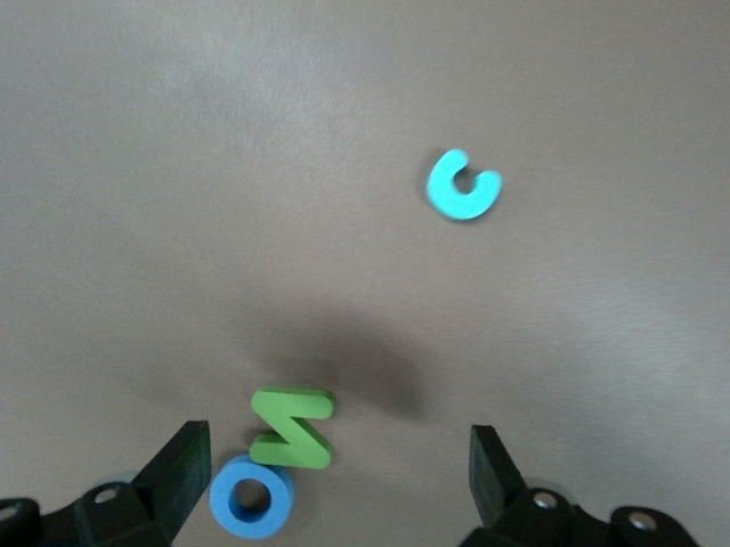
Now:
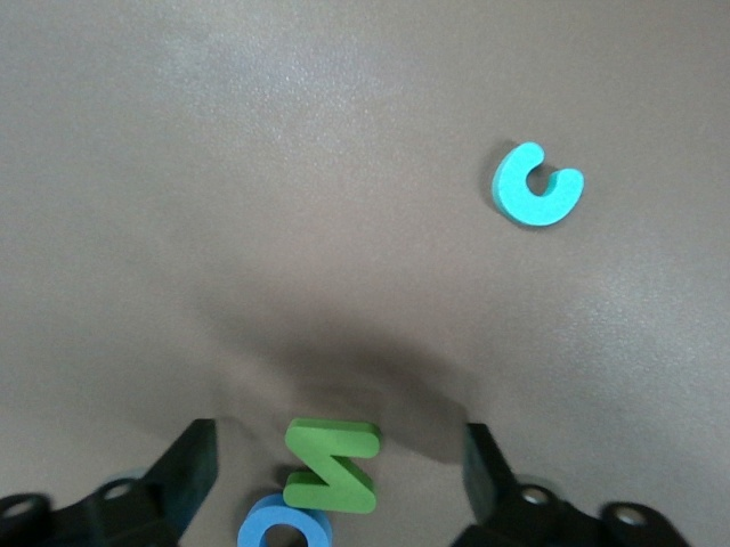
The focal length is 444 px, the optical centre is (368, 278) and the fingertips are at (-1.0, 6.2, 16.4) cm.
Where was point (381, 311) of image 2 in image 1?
[336, 293]
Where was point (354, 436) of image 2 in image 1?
[311, 400]
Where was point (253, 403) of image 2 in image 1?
[227, 373]
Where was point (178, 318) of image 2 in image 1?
[163, 299]
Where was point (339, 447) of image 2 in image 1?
[298, 409]
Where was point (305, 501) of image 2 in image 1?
[268, 458]
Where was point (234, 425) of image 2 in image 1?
[210, 393]
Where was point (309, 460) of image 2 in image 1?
[272, 421]
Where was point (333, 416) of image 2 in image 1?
[295, 384]
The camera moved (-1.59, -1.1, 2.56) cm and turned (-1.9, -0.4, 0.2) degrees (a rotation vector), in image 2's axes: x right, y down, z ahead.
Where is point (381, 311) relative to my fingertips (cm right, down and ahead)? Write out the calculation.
Same point in image 1: (336, 293)
Lens distortion: small
Corrected for the turn = (336, 293) rotated by (1.9, 0.4, -0.2) degrees = (339, 278)
Parallax in x = 339 - 381 = -42 px
Pixels from centre = 339 - 368 = -29 px
Depth = (focal length × move right - pixels from centre × move ahead) / parallax = (444 × (-1.59) - (-29) × 2.56) / (-42) = (-705.96 - (-74.24)) / (-42) = -631.72 / (-42) = 15.0 cm
Right of the camera = (x - centre x) × depth / focal length = (381 - 368) × 15.0 / 444 = 0.4 cm
Down from the camera = (y - centre y) × depth / focal length = (311 - 278) × 15.0 / 444 = 1.1 cm
From the fingertips = (right, down, depth) - fingertips = (0.4, 1.1, 15.0) - (-1.0, 6.2, 16.4) = (1.4, -5.1, -1.4) cm
Would closing now pinch that exact spot? no
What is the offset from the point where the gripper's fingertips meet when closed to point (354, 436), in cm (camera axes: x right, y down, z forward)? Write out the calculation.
Same point in image 1: (311, 400)
Lens distortion: small
Corrected for the turn = (311, 400) rotated by (1.9, 0.4, -0.2) degrees = (315, 384)
Parallax in y = 384 - 436 = -52 px
Pixels from centre = 384 - 278 = 106 px
Depth = (focal length × move down - pixels from centre × move ahead) / parallax = (444 × (-1.1) - 106 × 2.56) / (-52) = (-488.4 - 271.36) / (-52) = -759.76 / (-52) = 14.6 cm
Right of the camera = (x - centre x) × depth / focal length = (354 - 368) × 14.6 / 444 = -0.5 cm
Down from the camera = (y - centre y) × depth / focal length = (436 - 278) × 14.6 / 444 = 5.2 cm
From the fingertips = (right, down, depth) - fingertips = (-0.5, 5.2, 14.6) - (-1.0, 6.2, 16.4) = (0.5, -1.0, -1.8) cm
Would closing now pinch that exact spot? maybe
